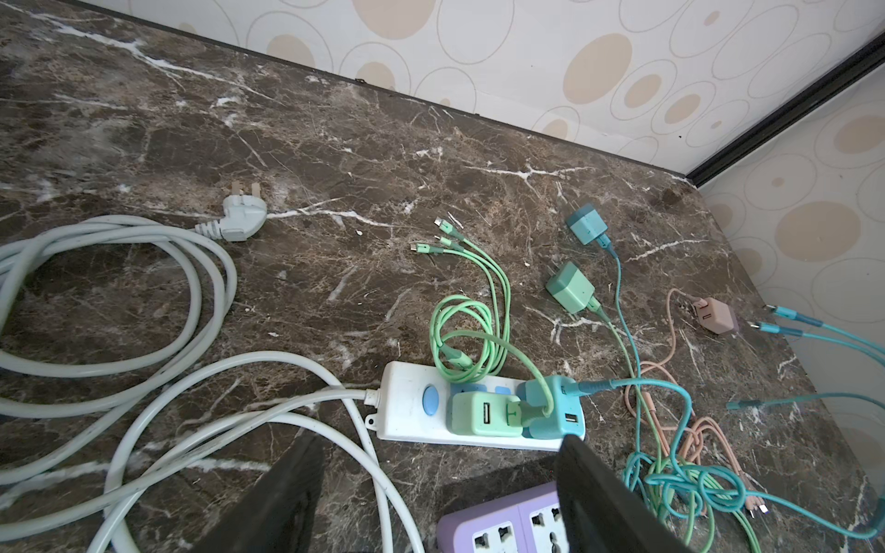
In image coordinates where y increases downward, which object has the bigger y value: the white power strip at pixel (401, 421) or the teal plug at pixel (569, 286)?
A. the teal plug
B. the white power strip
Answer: B
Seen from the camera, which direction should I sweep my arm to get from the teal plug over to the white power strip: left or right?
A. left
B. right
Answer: A
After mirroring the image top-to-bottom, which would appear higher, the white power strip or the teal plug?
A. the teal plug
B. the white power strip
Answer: B
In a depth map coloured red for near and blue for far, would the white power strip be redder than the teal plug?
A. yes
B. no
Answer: A
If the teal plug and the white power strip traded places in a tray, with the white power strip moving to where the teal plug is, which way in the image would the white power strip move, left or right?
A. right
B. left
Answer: A
